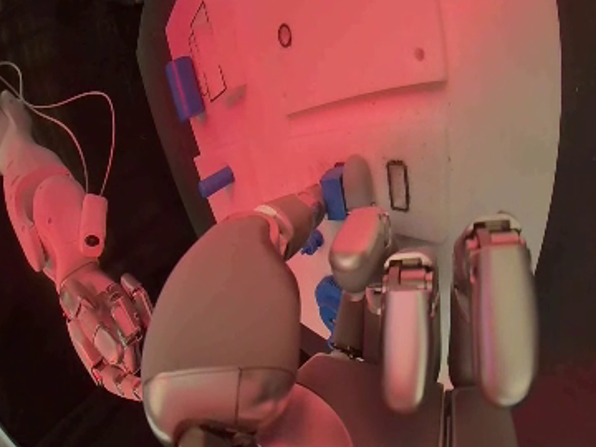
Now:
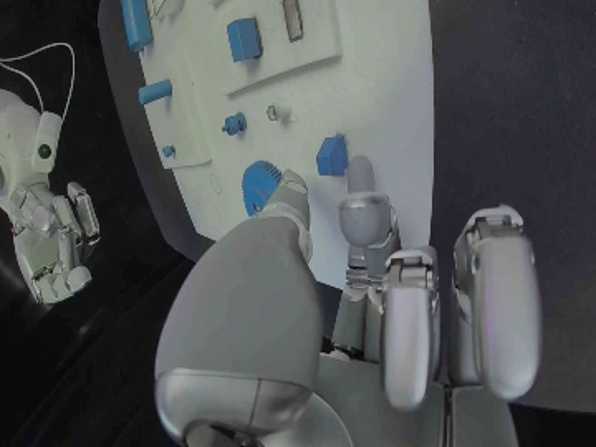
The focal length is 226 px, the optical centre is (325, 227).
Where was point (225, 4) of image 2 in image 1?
[304, 120]
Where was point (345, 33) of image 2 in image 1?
[456, 220]
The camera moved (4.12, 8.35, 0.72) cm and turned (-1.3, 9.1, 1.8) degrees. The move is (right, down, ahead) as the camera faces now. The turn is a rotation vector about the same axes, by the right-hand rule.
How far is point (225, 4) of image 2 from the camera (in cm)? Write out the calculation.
Match in image 1: (304, 120)
Lens distortion: too large to triangulate
Depth ≈ 13.7 cm
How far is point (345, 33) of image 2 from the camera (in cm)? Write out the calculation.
Match in image 1: (456, 220)
Lens distortion: too large to triangulate
Depth ≈ 11.4 cm
